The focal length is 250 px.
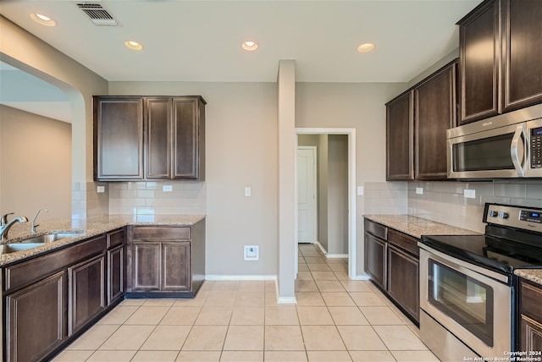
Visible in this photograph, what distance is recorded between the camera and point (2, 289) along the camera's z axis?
5.13 ft

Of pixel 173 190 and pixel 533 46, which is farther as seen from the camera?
pixel 173 190

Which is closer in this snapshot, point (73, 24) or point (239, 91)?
point (73, 24)

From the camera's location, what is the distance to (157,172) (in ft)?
10.4

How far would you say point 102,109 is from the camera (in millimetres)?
3148

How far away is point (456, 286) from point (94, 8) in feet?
11.1

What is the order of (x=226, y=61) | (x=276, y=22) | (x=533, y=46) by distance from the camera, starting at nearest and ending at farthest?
1. (x=533, y=46)
2. (x=276, y=22)
3. (x=226, y=61)

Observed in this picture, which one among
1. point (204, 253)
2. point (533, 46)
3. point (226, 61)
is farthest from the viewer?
point (204, 253)

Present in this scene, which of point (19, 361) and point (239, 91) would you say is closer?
point (19, 361)

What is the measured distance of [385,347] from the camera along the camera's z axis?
82.0 inches

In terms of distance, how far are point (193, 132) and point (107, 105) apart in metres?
1.12

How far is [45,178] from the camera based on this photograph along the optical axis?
467cm

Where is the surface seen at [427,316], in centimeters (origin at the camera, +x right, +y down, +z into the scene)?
(126, 110, 205)

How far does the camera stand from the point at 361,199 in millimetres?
3510

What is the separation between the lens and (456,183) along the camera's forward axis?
262cm

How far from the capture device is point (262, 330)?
7.59 ft

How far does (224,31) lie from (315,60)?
41.8 inches

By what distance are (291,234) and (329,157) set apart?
6.94 feet

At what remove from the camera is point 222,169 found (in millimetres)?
3492

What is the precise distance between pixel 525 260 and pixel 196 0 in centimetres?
272

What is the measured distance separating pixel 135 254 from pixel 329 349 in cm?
226

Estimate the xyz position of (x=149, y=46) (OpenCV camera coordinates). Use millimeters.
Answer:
(-1219, -1355, 2545)

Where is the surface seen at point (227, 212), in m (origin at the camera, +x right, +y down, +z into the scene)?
(-0.60, 0.44, 3.50)
